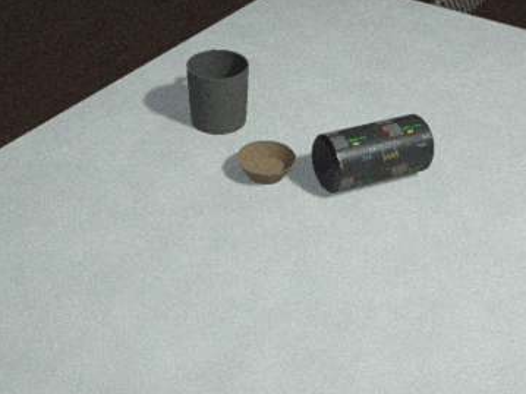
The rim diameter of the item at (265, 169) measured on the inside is 0.06 meters.
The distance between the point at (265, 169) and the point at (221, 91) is 0.11 meters.
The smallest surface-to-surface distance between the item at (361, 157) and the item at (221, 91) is 0.12 meters.
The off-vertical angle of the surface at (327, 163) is 1°.
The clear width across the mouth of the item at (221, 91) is 0.07 meters.
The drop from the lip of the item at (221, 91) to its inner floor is 0.08 meters.
